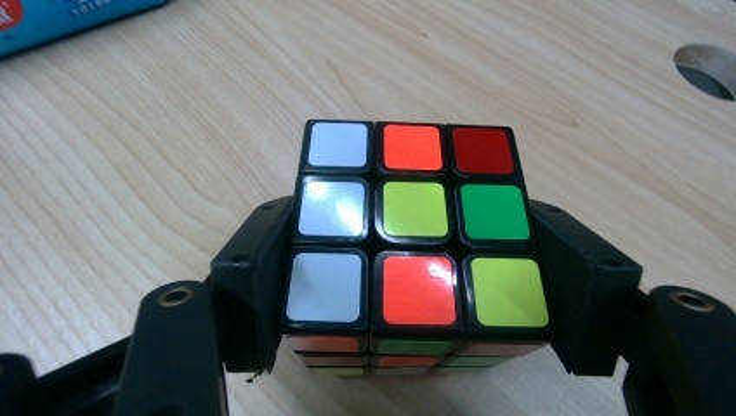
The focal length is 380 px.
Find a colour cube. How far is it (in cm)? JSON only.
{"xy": [415, 292], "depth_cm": 6.6}
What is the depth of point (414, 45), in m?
0.217
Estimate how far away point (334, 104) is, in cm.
19.1
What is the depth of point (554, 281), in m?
0.070
